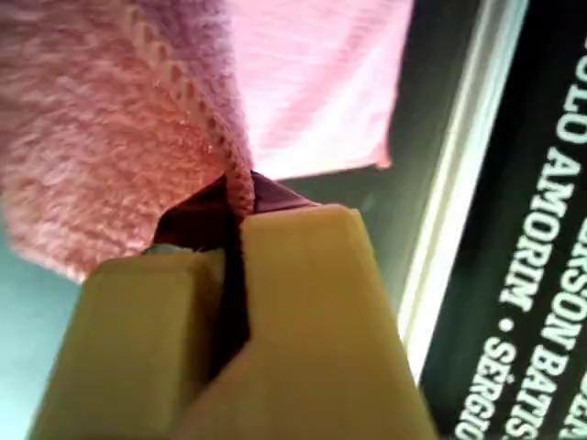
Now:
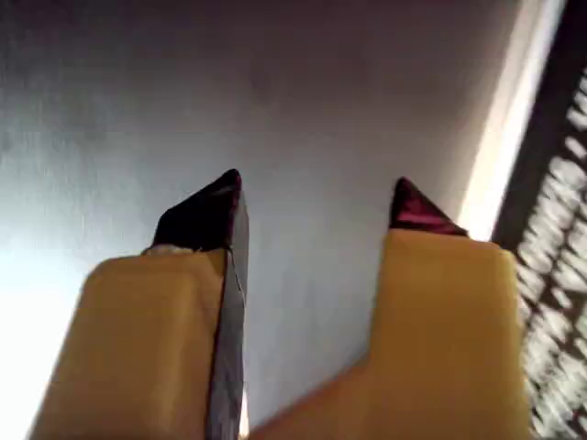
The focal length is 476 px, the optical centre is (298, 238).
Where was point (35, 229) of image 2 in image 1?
out of view
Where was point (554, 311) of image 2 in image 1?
out of view
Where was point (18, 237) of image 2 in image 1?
out of view
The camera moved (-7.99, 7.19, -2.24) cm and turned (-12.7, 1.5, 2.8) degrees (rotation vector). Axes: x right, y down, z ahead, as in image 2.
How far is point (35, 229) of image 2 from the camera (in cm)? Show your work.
In image 1: out of view, so can't triangulate
Depth by eye: about 20.5 cm
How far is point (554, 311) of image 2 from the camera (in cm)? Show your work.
In image 1: out of view, so can't triangulate
Depth by eye: about 57.1 cm
